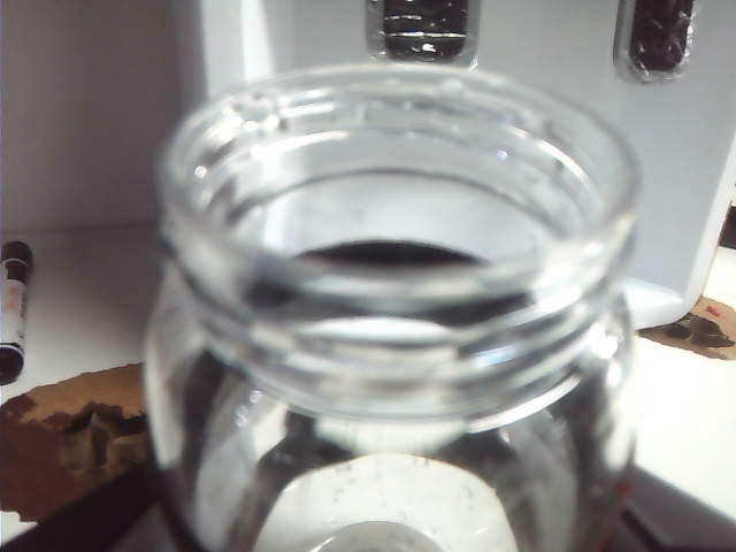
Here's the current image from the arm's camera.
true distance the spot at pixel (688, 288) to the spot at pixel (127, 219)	406 millimeters
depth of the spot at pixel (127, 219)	432 millimeters
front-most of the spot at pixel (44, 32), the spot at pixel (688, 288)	the spot at pixel (688, 288)
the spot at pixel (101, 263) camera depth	392 millimeters
